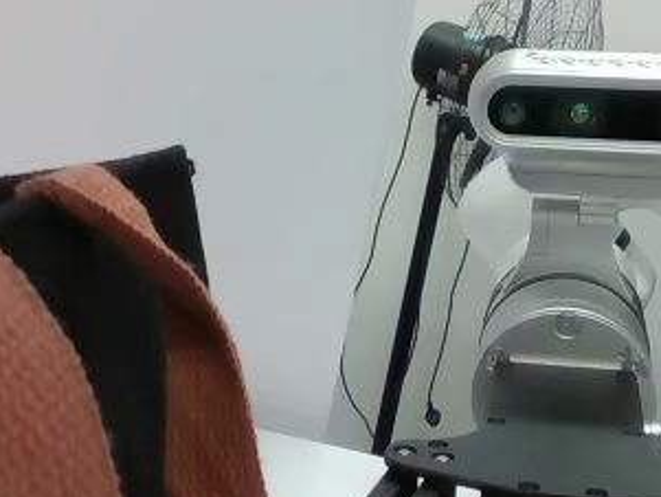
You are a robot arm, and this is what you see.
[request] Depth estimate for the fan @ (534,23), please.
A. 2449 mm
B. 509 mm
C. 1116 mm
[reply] A
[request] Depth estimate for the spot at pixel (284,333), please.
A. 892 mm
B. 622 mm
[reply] A
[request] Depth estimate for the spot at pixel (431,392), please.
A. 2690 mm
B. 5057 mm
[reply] A
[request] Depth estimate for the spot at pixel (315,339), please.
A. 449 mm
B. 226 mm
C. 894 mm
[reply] C
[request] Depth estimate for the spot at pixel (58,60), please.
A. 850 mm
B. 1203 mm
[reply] A
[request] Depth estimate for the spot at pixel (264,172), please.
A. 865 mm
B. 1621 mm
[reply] A
